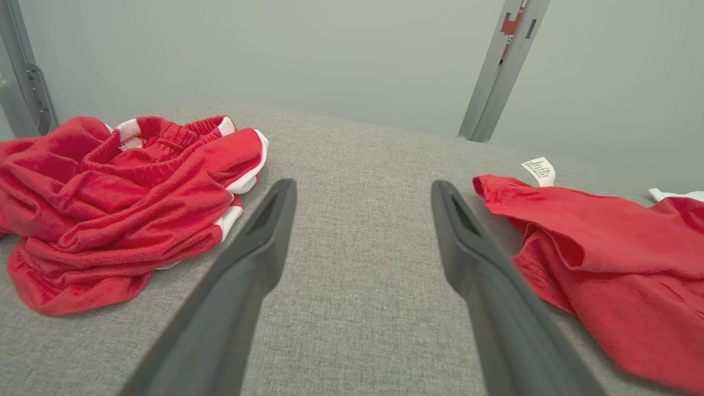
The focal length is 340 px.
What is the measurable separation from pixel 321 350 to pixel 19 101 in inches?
33.47

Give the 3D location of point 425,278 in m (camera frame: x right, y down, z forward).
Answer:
(0.050, 0.054, 0.236)

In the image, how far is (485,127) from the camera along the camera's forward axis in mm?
737

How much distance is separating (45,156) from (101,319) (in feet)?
0.349

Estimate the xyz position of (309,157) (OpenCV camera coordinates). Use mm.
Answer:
(-41, -40, 333)

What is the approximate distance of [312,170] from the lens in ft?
1.033

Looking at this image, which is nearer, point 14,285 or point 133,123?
point 14,285

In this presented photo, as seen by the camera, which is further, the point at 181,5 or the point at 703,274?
the point at 181,5

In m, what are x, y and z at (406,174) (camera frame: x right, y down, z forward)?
(0.055, -0.024, 0.335)

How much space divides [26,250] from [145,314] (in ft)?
0.280

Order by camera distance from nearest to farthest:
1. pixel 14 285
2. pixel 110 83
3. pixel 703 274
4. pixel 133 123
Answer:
pixel 14 285 → pixel 703 274 → pixel 133 123 → pixel 110 83

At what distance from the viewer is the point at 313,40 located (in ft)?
2.136

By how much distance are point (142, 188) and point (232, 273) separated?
0.182 meters

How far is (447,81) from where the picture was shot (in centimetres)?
68.2

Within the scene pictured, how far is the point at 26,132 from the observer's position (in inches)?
26.80

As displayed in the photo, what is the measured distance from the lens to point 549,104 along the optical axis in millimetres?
695

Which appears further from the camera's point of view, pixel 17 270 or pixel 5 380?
pixel 17 270

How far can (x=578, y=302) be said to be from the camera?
212 mm

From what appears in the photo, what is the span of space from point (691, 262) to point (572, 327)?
0.362ft

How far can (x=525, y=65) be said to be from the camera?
65.2 cm

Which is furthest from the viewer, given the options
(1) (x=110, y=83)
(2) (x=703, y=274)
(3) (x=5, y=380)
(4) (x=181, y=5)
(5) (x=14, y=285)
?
(1) (x=110, y=83)

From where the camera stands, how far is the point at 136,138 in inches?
11.50

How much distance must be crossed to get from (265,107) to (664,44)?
75.5 cm
